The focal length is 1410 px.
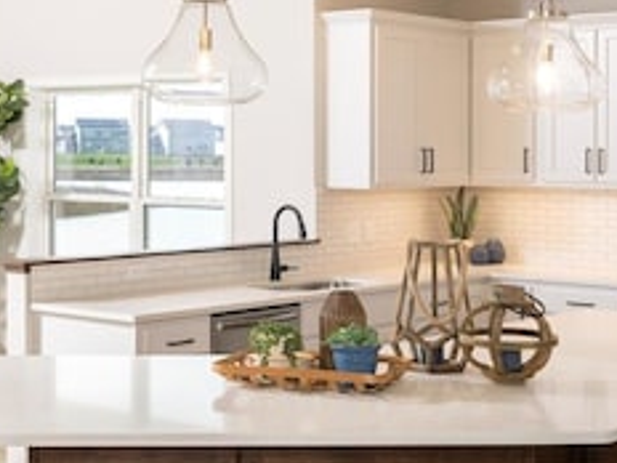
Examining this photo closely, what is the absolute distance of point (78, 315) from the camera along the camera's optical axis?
5675 mm

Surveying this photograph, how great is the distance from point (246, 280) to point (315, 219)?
0.75 m

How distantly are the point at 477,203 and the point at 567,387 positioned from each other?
4.35 meters

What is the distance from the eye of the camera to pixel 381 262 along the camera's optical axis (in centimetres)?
793

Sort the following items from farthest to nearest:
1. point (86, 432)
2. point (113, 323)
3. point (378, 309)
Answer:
point (378, 309), point (113, 323), point (86, 432)

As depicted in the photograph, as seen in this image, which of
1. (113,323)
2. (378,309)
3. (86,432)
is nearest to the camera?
(86,432)

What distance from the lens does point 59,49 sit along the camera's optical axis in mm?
8773

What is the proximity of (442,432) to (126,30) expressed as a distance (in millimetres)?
5476

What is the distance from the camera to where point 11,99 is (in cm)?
886

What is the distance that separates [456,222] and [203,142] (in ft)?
5.01

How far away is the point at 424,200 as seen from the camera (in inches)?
326

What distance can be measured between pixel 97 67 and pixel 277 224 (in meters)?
1.94

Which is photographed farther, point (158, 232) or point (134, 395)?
point (158, 232)

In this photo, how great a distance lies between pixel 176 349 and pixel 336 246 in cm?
194

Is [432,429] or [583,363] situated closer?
[432,429]

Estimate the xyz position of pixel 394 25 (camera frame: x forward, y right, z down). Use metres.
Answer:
(7.38, 0.44, -1.07)

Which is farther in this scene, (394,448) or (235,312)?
(235,312)

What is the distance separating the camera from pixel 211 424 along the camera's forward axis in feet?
11.2

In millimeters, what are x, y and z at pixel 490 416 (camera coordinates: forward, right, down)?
(3568, 450, 460)

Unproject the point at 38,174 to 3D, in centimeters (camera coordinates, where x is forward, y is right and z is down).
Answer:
(905, -175, -37)

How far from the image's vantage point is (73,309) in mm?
5704

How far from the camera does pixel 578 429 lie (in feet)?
11.2

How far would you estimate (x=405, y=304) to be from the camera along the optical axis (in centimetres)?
437
